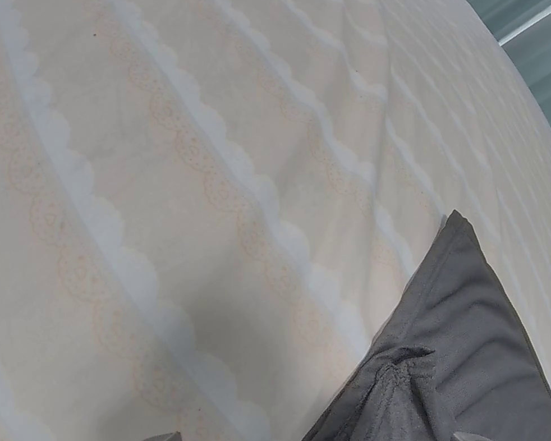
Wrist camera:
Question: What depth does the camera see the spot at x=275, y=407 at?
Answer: That's 0.120 metres.

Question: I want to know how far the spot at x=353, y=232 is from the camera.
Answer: Maybe 0.180 metres.

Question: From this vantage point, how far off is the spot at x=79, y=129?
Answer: Its depth is about 0.137 metres.

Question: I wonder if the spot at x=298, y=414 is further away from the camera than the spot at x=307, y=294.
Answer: nope

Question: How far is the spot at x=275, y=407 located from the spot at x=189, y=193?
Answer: The distance is about 0.113 metres.

